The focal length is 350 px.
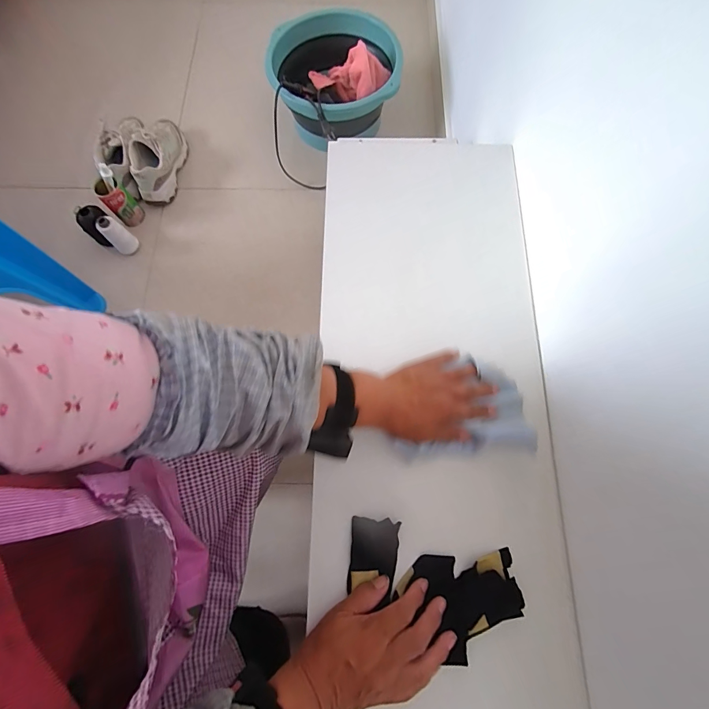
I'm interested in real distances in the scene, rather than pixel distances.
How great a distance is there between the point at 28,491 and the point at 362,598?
32.7 cm

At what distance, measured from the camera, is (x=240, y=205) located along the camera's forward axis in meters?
0.98

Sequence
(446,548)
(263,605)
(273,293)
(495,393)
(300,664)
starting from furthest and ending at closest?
(273,293) → (263,605) → (495,393) → (446,548) → (300,664)

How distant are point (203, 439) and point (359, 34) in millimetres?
1175

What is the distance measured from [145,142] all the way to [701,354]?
150.3cm

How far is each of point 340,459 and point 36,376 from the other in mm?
290

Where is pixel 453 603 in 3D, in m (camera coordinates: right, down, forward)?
(0.108, 0.272, 0.378)

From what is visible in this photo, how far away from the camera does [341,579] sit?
388 millimetres

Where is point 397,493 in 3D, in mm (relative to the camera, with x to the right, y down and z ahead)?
(53, 171, 425)

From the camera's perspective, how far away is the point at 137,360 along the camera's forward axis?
0.22 meters

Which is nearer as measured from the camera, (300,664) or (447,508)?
(300,664)

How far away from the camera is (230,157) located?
99.8 cm

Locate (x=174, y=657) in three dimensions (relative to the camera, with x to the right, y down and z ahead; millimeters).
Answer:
(-187, 315, 360)

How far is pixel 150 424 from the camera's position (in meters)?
0.24

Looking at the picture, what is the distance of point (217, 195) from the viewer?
98.4 centimetres

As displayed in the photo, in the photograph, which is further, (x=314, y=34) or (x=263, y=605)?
(x=314, y=34)

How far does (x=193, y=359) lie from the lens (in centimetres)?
24.7

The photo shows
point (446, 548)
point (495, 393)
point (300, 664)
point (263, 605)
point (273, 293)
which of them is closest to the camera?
point (300, 664)

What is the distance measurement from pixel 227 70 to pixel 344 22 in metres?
0.61

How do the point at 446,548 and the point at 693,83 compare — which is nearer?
the point at 446,548

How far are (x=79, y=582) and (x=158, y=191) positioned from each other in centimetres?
98.5

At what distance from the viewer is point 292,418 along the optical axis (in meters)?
0.29

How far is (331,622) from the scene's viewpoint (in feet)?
1.17
